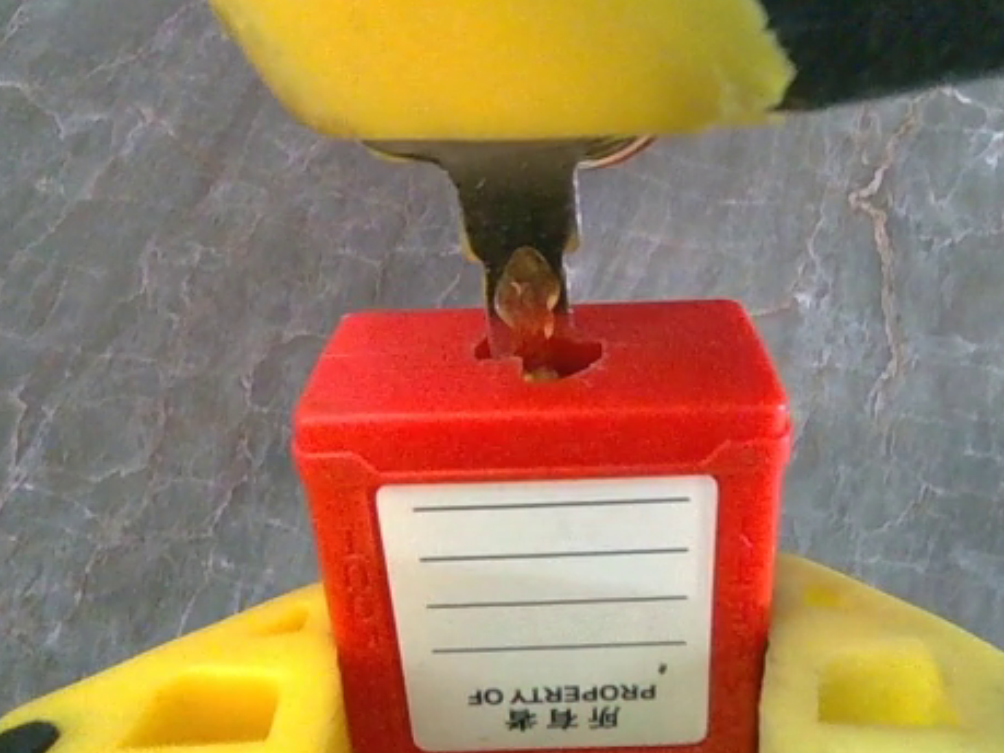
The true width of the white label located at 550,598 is 2.5 centimetres.
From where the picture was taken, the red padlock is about 6.8 centimetres away.
